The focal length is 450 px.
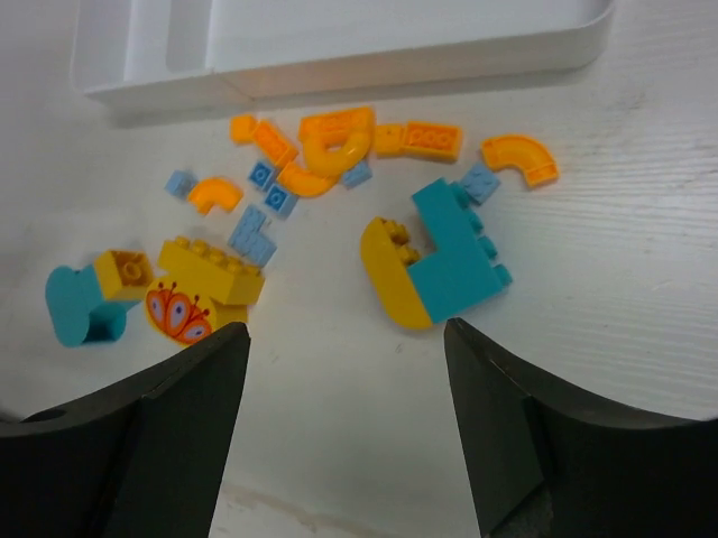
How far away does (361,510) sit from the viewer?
0.258m

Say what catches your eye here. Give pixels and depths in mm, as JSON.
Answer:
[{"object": "yellow-and-teal block", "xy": [438, 265], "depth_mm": 218}]

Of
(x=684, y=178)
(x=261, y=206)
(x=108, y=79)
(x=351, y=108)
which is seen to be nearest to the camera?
(x=684, y=178)

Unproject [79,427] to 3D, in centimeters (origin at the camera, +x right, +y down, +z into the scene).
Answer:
(-4.1, 2.3, 6.4)

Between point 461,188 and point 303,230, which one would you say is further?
point 303,230

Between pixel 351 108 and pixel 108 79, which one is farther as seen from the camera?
pixel 108 79

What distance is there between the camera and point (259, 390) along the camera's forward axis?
0.290 m

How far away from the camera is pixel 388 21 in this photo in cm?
26.8

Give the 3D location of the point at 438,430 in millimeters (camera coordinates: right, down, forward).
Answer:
(42, 88, 244)

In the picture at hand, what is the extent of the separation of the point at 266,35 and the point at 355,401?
0.824 ft

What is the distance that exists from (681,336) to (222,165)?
291 mm

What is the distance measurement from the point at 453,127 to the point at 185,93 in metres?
0.184

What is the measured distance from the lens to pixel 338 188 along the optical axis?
277mm

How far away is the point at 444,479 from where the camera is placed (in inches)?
9.49

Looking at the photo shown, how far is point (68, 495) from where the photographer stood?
6.1 centimetres

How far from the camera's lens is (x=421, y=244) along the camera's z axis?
254 millimetres

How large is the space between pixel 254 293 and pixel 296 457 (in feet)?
0.353

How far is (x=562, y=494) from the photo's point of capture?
0.212 feet
